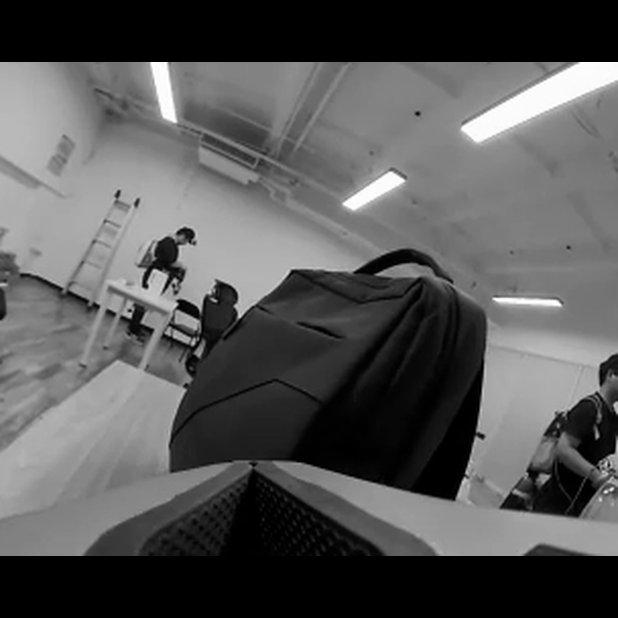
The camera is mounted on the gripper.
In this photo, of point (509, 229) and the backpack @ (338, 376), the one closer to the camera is the backpack @ (338, 376).
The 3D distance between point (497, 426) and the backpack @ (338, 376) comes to 6.16 metres.
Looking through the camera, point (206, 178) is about 4.52 metres away.
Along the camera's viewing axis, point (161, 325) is 2.32 metres out.
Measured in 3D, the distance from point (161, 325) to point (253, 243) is 2.71 metres.
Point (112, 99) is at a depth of 3.48 metres.
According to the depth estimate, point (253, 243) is 4.74 metres from the camera.
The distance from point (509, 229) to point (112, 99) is 6.28 metres.
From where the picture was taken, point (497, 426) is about 5.02 metres away.
